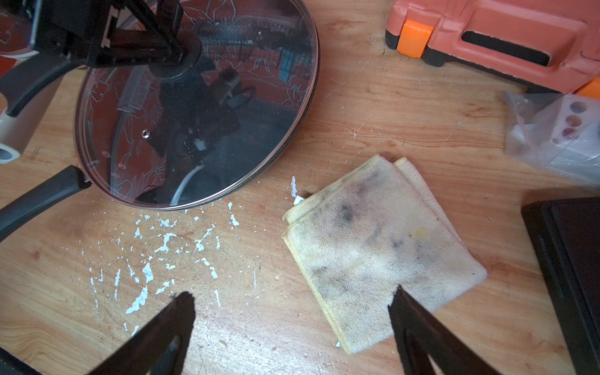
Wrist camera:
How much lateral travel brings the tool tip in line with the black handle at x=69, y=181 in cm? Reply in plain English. 30.3 cm to the left to line up with the black handle at x=69, y=181.
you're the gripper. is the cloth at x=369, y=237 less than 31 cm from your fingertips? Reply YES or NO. YES
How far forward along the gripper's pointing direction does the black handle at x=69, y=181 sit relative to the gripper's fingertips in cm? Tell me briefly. Around 18.8 cm forward.
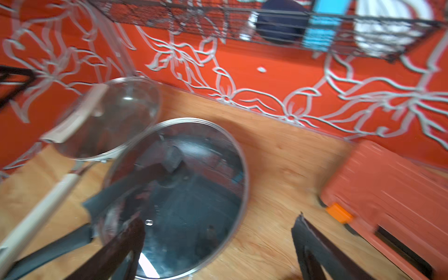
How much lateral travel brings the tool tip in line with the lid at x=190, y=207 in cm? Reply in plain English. 5.5 cm to the left to line up with the lid at x=190, y=207.
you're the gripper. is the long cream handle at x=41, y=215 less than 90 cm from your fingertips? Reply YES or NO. YES
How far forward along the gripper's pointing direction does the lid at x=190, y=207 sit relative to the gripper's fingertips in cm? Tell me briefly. Around 14.4 cm forward.
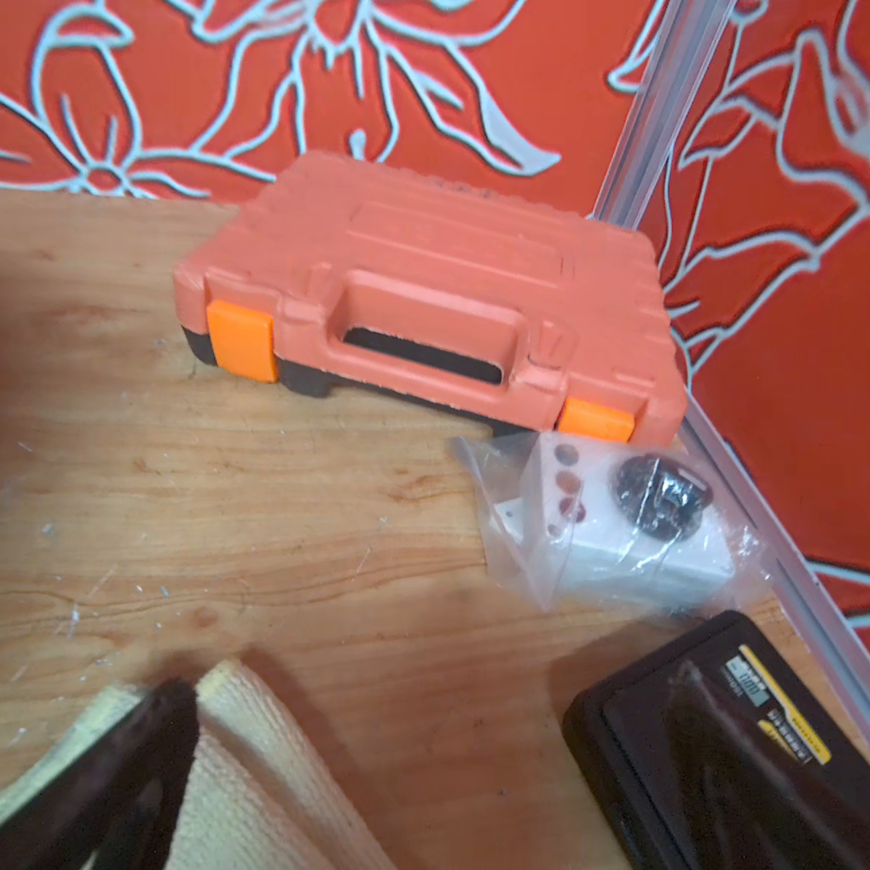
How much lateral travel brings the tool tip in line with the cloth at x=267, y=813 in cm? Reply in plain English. 5.0 cm to the left to line up with the cloth.
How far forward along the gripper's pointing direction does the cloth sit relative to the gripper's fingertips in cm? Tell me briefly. Around 1.8 cm forward.
